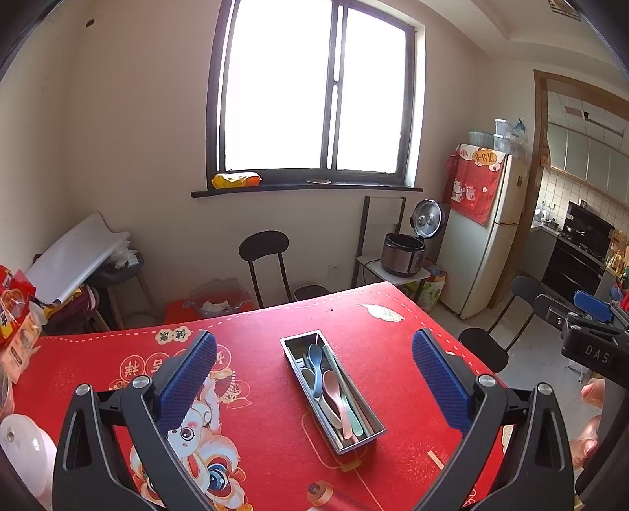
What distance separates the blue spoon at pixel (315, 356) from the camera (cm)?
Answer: 50.1
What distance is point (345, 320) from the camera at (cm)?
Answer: 63.7
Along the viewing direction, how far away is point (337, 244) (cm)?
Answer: 156.3
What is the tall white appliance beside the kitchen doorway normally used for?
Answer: It is used to keep food and drinks cold.
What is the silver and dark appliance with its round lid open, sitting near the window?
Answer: A rice cooker or electric pressure cooker
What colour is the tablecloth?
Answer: Red
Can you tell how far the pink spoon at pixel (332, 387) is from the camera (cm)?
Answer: 42.4
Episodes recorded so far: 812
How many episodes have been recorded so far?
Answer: 812 episodes
